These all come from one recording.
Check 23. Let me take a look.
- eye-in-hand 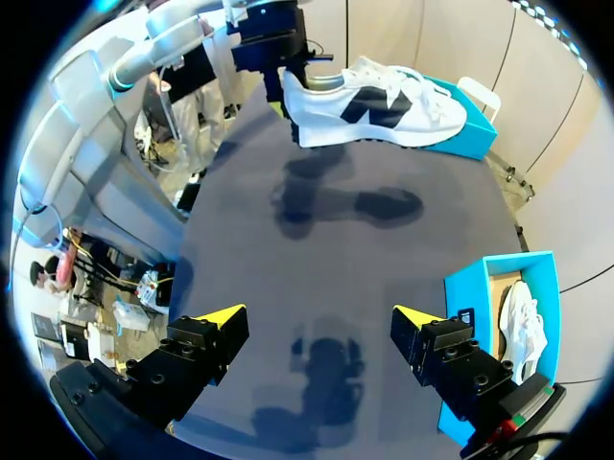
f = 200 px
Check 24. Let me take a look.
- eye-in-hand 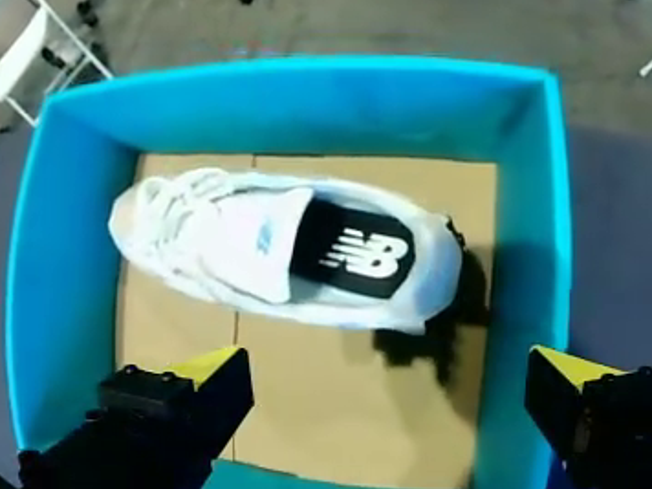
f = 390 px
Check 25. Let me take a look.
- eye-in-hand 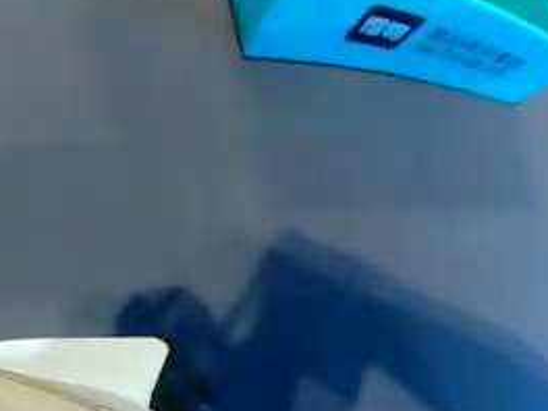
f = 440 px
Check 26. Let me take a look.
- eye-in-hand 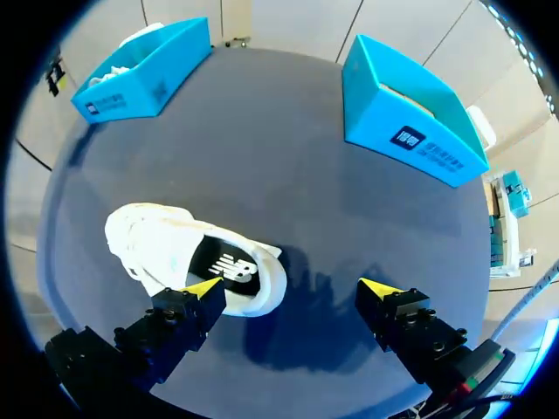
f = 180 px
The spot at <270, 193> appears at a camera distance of 0.278 m.
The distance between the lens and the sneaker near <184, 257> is 0.141 m.
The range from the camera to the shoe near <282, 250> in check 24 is 0.204 m.
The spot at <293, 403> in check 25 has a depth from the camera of 0.307 m.
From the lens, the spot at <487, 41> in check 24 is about 1.105 m away.
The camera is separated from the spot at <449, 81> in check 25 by 0.456 m.
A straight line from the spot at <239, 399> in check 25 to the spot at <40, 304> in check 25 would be 0.161 m long.
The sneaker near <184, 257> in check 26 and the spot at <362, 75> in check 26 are 0.385 m apart.
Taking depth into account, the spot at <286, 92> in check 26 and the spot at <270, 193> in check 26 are 0.246 m apart.
